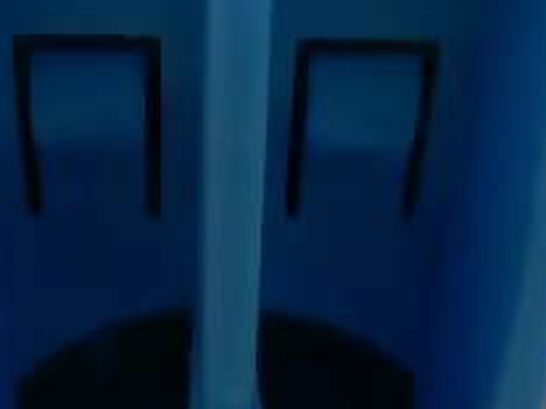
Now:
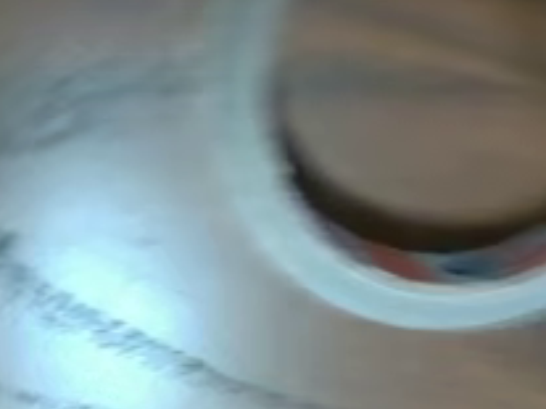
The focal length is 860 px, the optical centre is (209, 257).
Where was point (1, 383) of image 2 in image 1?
out of view
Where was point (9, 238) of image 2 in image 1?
out of view
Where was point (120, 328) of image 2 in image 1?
out of view
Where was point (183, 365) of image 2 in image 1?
out of view
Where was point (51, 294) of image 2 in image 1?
out of view
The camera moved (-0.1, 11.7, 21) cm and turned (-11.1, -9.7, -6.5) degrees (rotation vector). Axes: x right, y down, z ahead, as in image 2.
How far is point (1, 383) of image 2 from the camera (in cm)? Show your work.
Same point in image 1: out of view, so can't triangulate
Estimated depth ~ 16.1 cm
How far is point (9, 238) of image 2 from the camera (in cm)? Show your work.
Same point in image 1: out of view, so can't triangulate
Estimated depth ~ 14.5 cm
